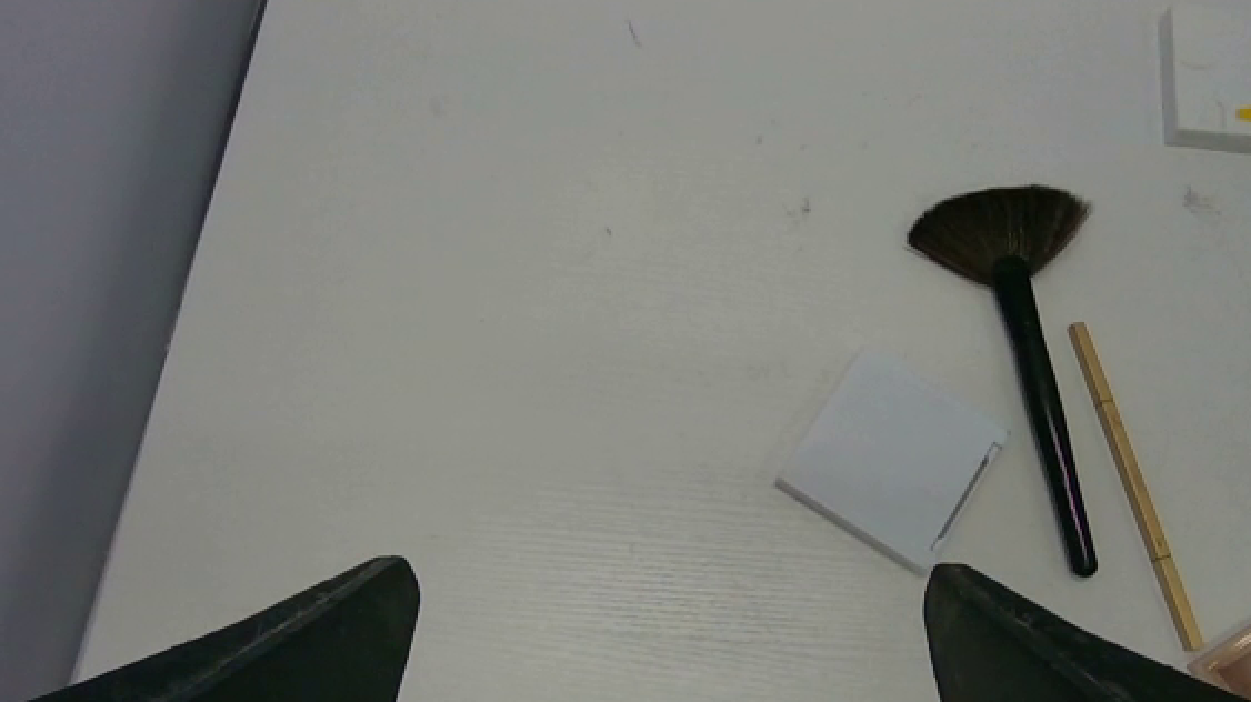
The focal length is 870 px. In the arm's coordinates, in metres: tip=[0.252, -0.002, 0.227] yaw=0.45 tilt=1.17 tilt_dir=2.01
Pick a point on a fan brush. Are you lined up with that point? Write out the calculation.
Fan brush: at (1027, 354)
Going straight down, the gripper lands at: (680, 672)
Gap right in the image ≈ 0.155 m
Gap up in the image ≈ 0.139 m
Image right, in the arm's axes = (cos(yaw), sin(yaw)) = (cos(0.45), sin(0.45)) = (0.900, 0.435)
Image up, in the arm's axes = (-sin(yaw), cos(yaw)) = (-0.435, 0.900)
Move = gap right × image right + gap up × image up = 0.155 × (0.900, 0.435) + 0.139 × (-0.435, 0.900) = (0.079, 0.193) m
Goal = tip + move = (0.252, -0.002) + (0.079, 0.193) = (0.331, 0.191) m
Distance to move = √(0.079² + 0.193²) = 0.209 m
Lined up (within 0.02 m)? 0.209 ≥ 0.02, so no
